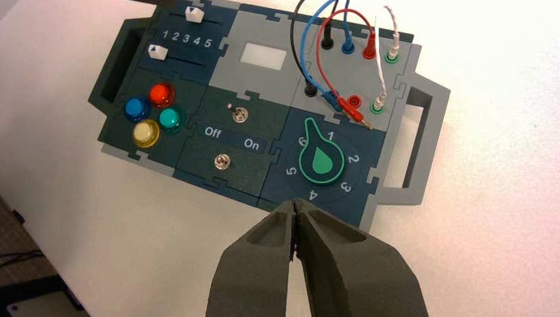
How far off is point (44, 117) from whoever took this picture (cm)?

Its depth is about 46.7 centimeters.

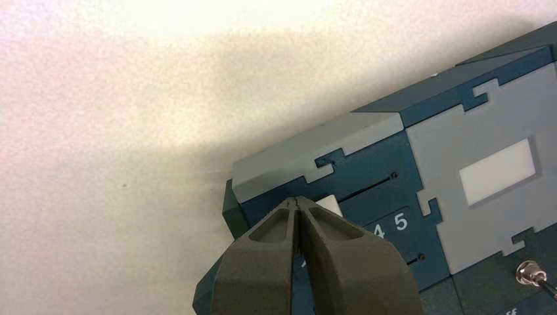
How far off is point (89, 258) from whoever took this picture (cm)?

Its depth is about 22.8 centimeters.

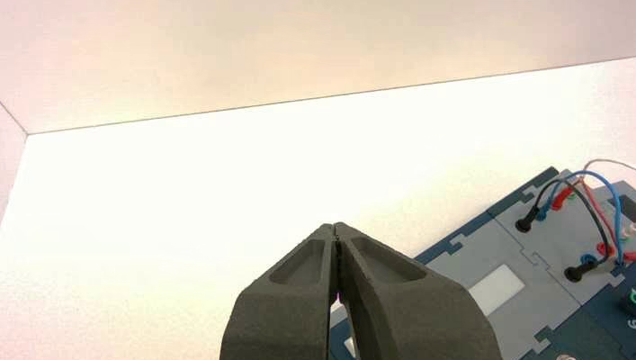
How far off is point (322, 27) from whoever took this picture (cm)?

Its depth is about 48.1 centimeters.

